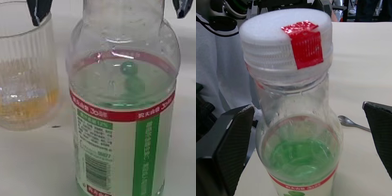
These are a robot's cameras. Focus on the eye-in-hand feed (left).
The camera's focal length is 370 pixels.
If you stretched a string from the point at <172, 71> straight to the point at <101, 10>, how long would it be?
approx 0.049 metres
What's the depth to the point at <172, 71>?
Roughly 0.194 metres from the viewpoint.
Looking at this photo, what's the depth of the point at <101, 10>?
It's about 0.180 metres away.
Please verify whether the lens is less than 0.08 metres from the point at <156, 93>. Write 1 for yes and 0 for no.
0
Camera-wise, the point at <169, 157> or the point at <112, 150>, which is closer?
The point at <112, 150> is nearer.
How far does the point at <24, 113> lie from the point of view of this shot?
0.321 metres from the camera.
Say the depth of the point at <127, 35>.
Roughly 0.182 metres from the viewpoint.
